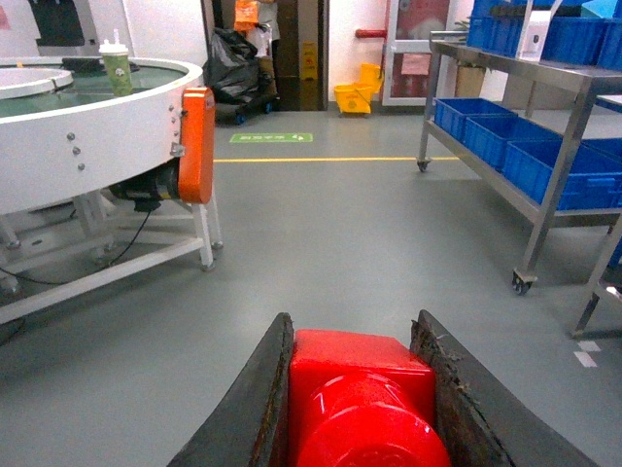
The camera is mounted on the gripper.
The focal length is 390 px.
Query: quick q: the small glossy red plastic block @ (362, 399) farther from cam than the spot at (77, 147)? True or false?
Result: False
Query: Camera-to-spot at (362, 431) range?
Result: 2.6 in
Query: What's the distance to the spot at (446, 375) from the camera position?
Result: 3.0 in
Query: From where this photo was taken, how far away is the spot at (569, 153)?
Result: 54.3 in
Query: The spot at (179, 108) is less than 29 in from camera, true? True or false?
Result: False
Query: Camera-to-spot at (382, 341) range?
Result: 3.8 in
Query: Camera distance of the spot at (195, 283)?
Result: 70.3 in
